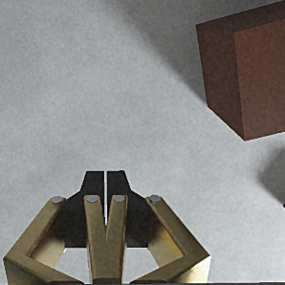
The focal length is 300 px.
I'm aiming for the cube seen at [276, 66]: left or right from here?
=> Looks like right.
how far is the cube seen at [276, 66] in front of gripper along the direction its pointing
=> The cube seen at [276, 66] is 1.0 centimetres ahead.
